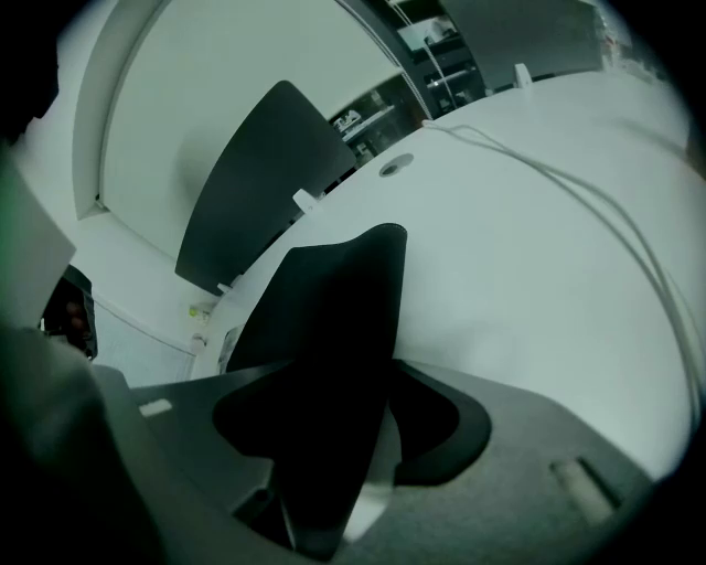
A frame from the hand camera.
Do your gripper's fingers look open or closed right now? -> They look closed
I'm wondering how far pixel column 263, row 247 is from the dark partition panel at column 258, row 182. Use a full sentence. -> The distance of the dark partition panel at column 258, row 182 from pixel column 263, row 247 is about 20.1cm.
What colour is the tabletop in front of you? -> White
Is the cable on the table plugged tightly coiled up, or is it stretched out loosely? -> It is stretched out loosely across the tabletop.
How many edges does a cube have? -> Twelve
